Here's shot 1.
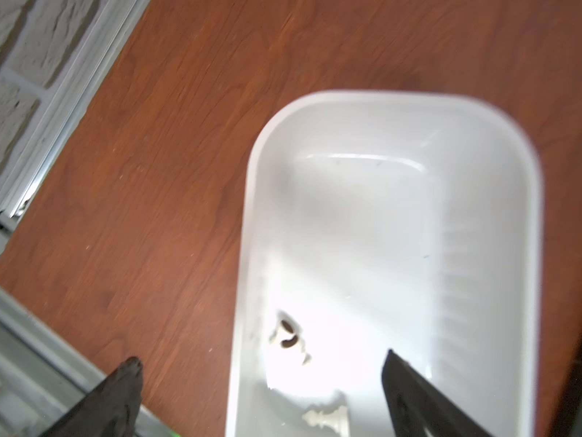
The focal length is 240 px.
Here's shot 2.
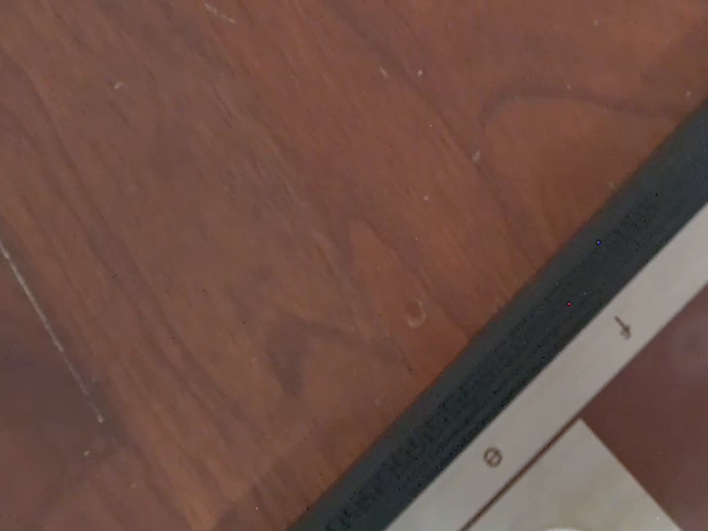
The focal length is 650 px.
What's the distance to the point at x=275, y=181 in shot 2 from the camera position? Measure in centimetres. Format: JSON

{"estimate_cm": 14.5}

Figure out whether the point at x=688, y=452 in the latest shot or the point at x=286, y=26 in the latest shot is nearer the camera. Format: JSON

{"estimate": "point at x=688, y=452 in the latest shot"}

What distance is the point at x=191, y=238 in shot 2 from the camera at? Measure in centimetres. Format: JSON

{"estimate_cm": 15.3}

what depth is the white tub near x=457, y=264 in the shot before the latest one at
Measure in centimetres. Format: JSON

{"estimate_cm": 20.7}

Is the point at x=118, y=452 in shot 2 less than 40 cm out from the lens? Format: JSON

{"estimate": true}

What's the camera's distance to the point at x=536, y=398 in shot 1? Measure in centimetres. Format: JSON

{"estimate_cm": 21.2}

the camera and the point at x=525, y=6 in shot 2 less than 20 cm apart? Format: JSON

{"estimate": true}

